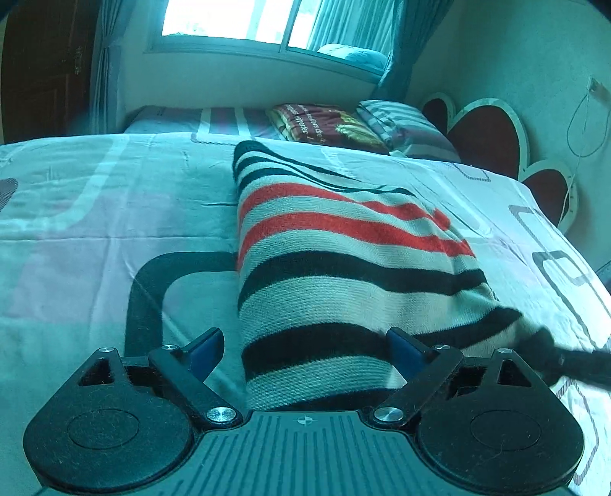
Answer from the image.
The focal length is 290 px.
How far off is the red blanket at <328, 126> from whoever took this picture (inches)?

49.0

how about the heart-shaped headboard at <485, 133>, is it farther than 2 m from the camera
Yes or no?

no

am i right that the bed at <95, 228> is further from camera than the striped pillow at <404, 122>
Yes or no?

no

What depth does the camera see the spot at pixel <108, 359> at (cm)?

7.5

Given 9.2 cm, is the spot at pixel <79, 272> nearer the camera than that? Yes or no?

no

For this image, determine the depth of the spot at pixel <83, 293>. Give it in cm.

16.3

